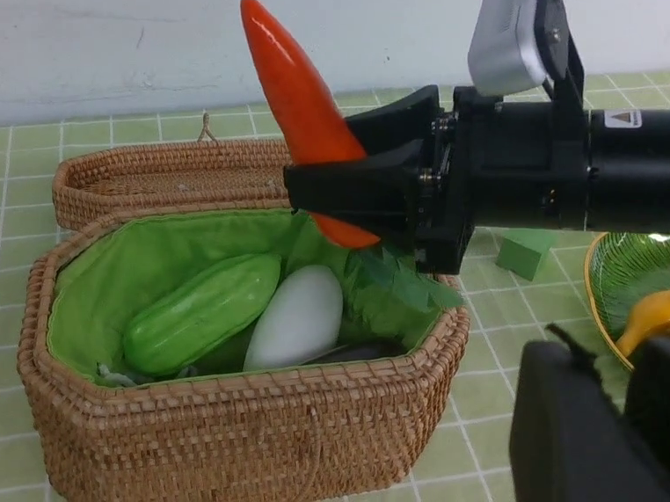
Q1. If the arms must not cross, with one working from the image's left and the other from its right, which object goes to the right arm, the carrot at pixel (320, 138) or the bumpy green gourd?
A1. The carrot.

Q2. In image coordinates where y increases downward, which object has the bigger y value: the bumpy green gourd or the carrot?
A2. The bumpy green gourd.

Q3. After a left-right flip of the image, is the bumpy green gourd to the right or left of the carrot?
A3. Right.

